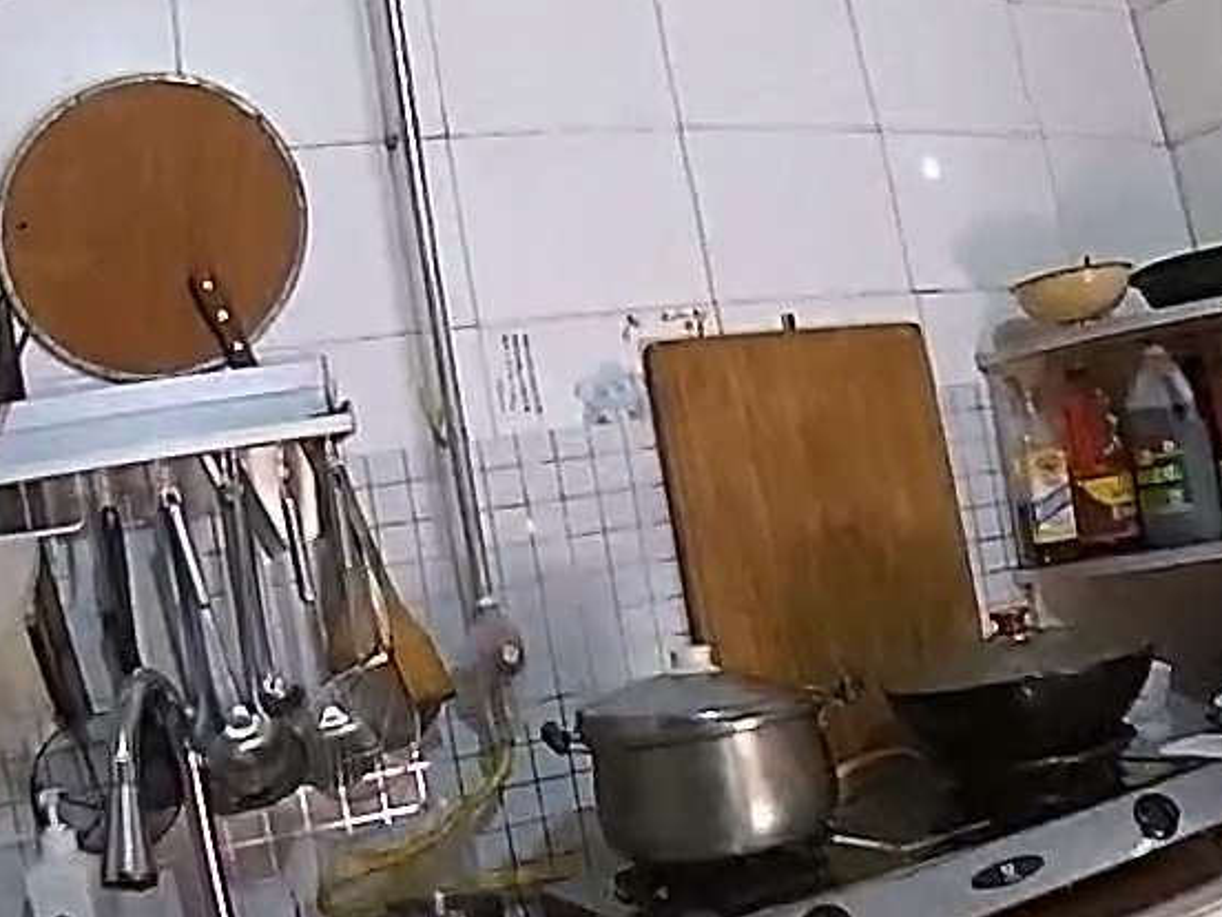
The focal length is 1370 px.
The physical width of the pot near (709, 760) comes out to 24 centimeters.
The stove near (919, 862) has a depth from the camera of 127 centimeters.
